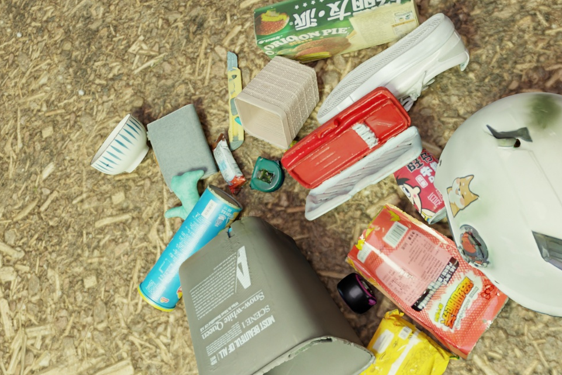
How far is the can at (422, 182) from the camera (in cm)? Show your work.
Opposite edges: (406, 165), (445, 217)
Real size across the line of sight ≈ 9.2 cm
Size in pixels = √((445 - 406)² + (217 - 165)²) = 65 px
Focal length ≈ 540 px
Depth = focal length × real size / size in pixels = 540 × 9.2 / 65 = 76.4 cm
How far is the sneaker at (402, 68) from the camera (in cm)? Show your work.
Opposite edges: (320, 124), (457, 32)
Real size across the line of sight ≈ 24.8 cm
Size in pixels = √((457 - 320)² + (124 - 32)²) = 165 px
Depth = focal length × real size / size in pixels = 540 × 24.8 / 165 = 81.2 cm
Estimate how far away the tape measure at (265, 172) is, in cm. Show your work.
Opposite edges: (272, 159), (264, 192)
Real size across the line of sight ≈ 5.5 cm
Size in pixels = √((272 - 264)² + (192 - 159)²) = 34 px
Depth = focal length × real size / size in pixels = 540 × 5.5 / 34 = 87.4 cm
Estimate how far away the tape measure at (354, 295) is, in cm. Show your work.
Opposite edges: (344, 277), (369, 309)
Real size across the line of sight ≈ 5.9 cm
Size in pixels = √((369 - 344)² + (309 - 277)²) = 41 px
Depth = focal length × real size / size in pixels = 540 × 5.9 / 41 = 77.7 cm
